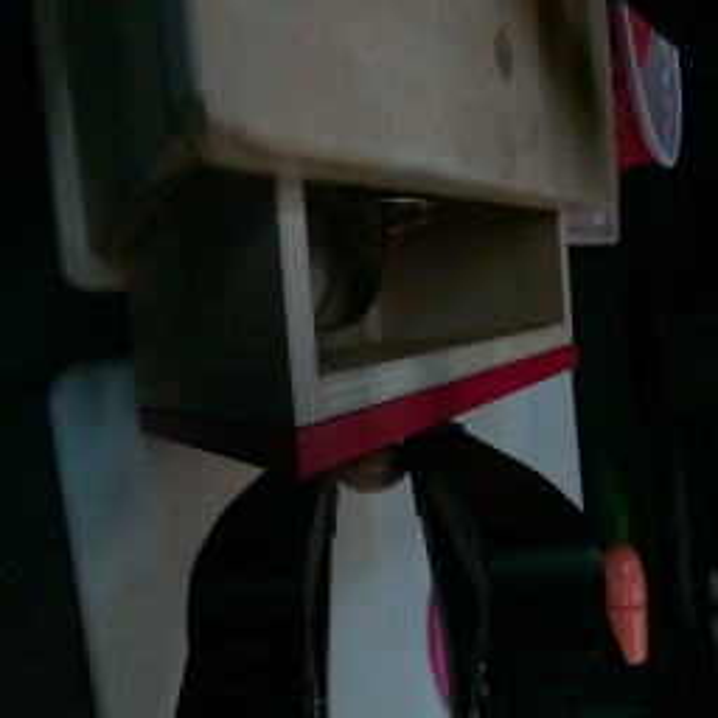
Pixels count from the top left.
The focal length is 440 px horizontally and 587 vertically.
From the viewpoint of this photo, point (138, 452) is 0.14 metres away.
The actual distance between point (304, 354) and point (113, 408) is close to 0.09 metres.
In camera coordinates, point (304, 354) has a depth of 0.08 metres.
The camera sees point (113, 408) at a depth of 0.14 metres.
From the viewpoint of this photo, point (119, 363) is 0.14 metres away.
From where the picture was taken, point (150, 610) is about 0.15 metres away.
